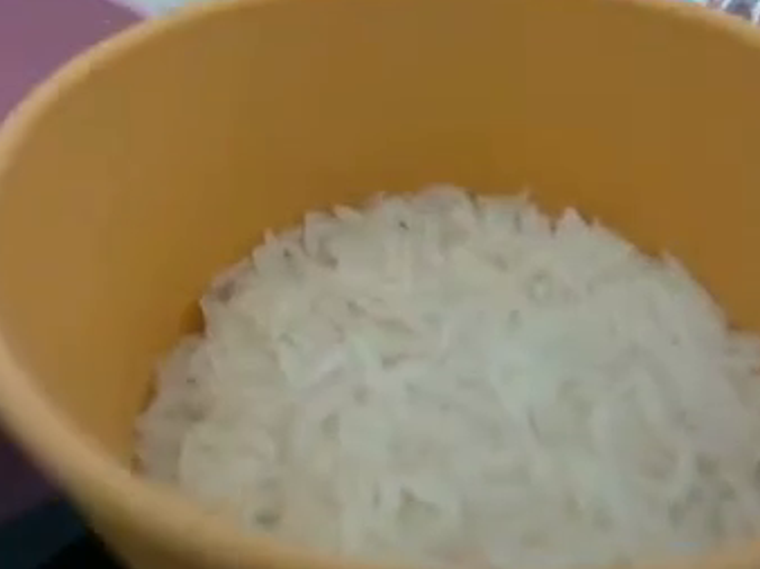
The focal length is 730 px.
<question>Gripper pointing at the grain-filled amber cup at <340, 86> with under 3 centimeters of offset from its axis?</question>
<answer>No</answer>
